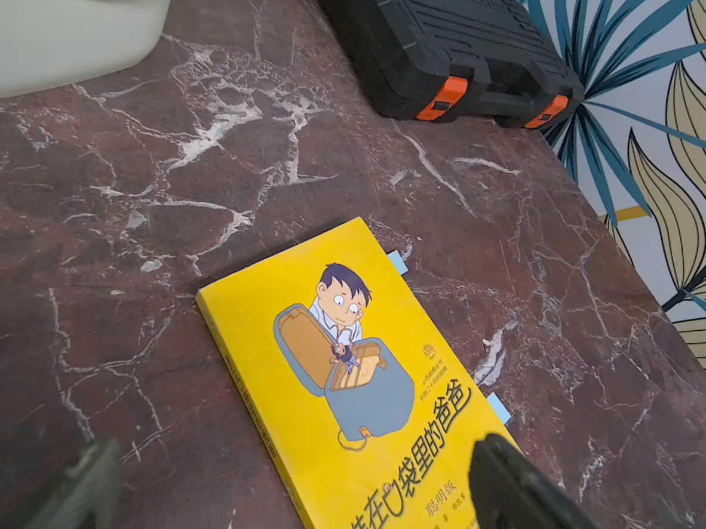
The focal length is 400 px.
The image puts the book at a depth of 25.2 cm.
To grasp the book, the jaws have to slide right.
